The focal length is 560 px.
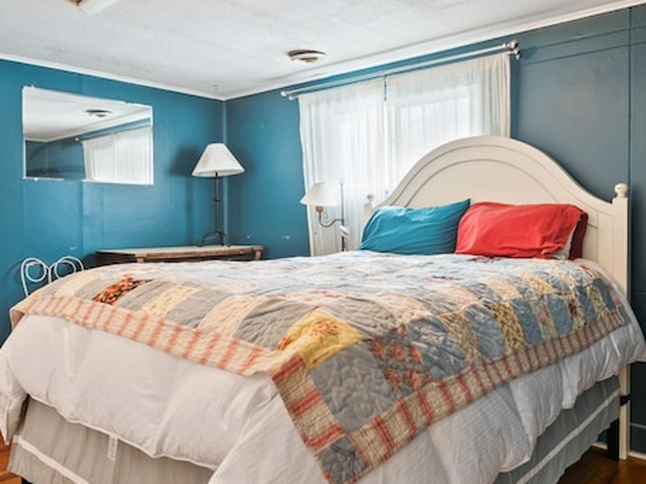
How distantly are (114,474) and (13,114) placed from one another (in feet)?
9.84

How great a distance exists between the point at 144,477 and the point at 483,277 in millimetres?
1229

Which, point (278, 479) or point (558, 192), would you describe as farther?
point (558, 192)

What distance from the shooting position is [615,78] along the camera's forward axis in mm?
2784

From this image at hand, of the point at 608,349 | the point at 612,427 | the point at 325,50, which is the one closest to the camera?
the point at 608,349

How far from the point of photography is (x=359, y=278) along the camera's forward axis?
6.60 feet

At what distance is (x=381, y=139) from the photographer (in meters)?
3.80

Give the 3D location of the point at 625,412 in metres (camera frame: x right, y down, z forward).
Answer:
(1.47, 0.83, 2.70)

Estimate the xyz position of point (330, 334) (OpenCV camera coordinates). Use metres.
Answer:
(0.02, 0.20, 1.20)

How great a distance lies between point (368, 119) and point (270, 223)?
1.31m

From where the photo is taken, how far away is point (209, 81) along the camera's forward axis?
4.43m

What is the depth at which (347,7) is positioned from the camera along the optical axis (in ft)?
9.33

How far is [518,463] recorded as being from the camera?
1.47 meters

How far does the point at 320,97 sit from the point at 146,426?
124 inches

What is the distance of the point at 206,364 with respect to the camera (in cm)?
132

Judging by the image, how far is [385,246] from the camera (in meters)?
3.14

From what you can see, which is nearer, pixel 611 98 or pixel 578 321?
pixel 578 321

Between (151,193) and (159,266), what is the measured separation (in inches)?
102

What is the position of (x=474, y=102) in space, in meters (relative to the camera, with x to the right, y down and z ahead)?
(0.91, -0.84, 3.30)

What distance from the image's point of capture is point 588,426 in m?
2.24

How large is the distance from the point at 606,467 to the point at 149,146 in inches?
150

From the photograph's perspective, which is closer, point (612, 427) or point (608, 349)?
point (608, 349)

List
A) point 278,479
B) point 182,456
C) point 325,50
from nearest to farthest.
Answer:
point 278,479 < point 182,456 < point 325,50
